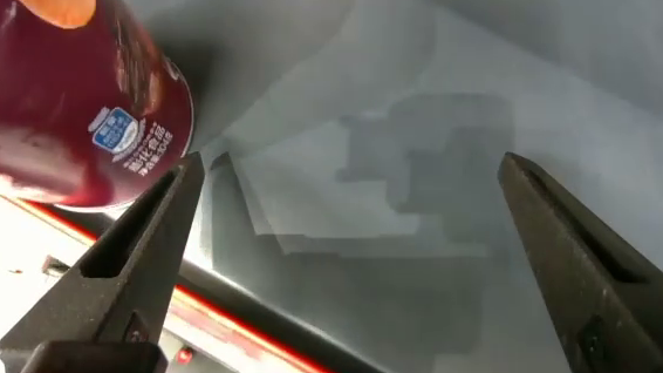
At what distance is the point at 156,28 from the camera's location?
15.3 cm

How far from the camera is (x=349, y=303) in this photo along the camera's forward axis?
13.8 cm

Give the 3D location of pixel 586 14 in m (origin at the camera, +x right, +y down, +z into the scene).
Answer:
(0.111, -0.075, 0.170)

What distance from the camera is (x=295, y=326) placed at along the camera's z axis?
0.14 m

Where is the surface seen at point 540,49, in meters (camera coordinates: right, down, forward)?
(0.089, -0.058, 0.165)

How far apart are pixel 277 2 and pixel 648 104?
16.0cm

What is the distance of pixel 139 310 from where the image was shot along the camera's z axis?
3.24 inches

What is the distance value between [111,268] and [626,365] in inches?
4.08

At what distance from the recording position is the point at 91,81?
0.09 metres

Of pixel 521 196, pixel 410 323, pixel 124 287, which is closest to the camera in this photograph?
pixel 124 287

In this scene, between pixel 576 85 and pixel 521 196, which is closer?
pixel 521 196

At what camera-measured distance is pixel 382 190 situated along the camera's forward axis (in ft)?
0.48

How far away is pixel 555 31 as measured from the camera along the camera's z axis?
167 millimetres

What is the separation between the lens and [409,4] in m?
0.17

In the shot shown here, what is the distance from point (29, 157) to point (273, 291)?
0.270ft

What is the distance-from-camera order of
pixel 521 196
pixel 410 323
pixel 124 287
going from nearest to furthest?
pixel 124 287, pixel 521 196, pixel 410 323

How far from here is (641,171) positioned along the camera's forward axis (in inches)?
6.21

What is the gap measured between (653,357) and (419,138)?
0.326 ft

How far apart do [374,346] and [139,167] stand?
99 millimetres

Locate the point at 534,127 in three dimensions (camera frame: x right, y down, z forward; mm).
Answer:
(82, -24, 158)

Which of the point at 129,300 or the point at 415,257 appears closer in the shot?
the point at 129,300

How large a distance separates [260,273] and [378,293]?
0.140 feet
